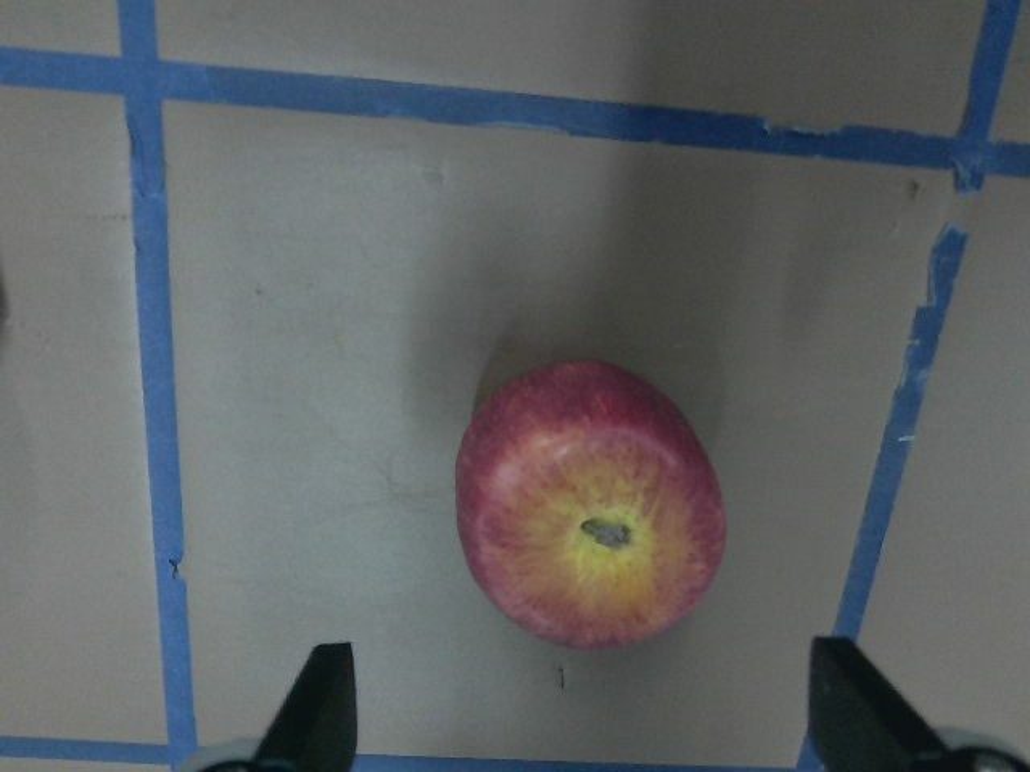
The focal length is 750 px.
What gripper opening do I need for the apple? Answer: 7 centimetres, roughly.
Estimate the camera's range to the apple. Answer: 19 centimetres, roughly.
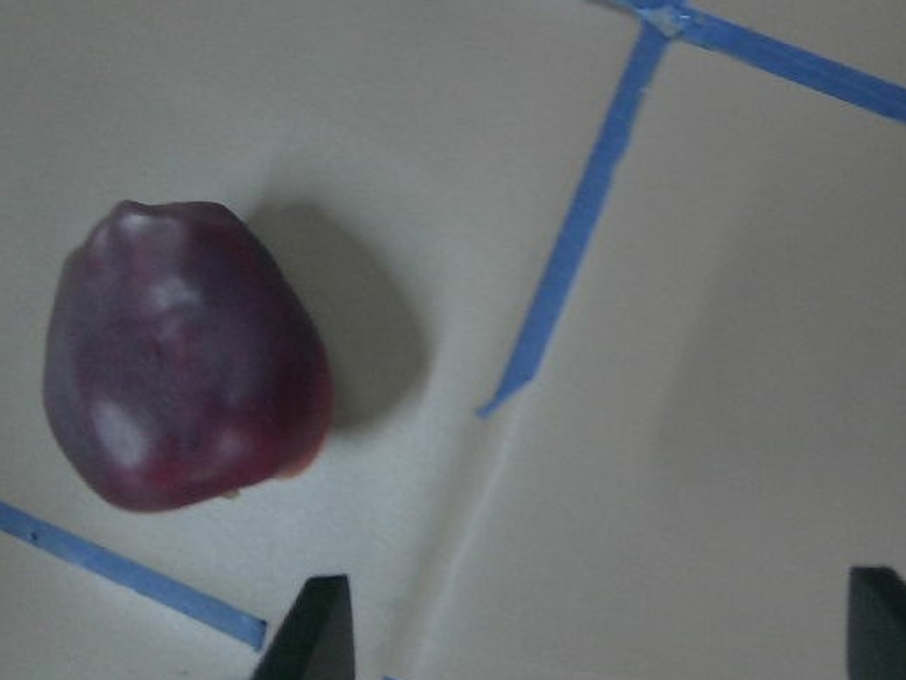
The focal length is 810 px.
What gripper opening do I need for the red apple? Answer: 7 centimetres, roughly.
Estimate the camera's range to the red apple. Answer: 22 centimetres, roughly.
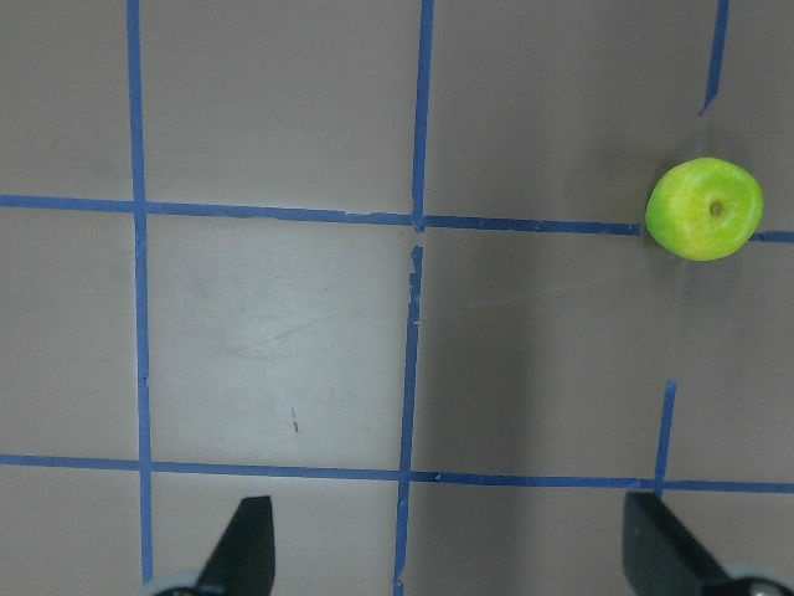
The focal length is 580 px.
Estimate the camera's range to the apple. Answer: 44 centimetres, roughly.
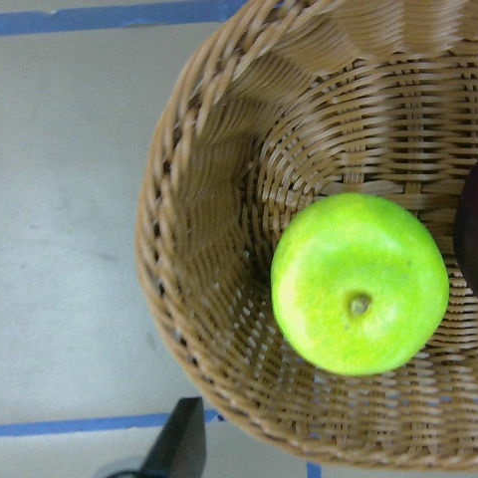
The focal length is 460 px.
Estimate the camera's range to the apple seen at 359,283. Answer: 19 centimetres, roughly.
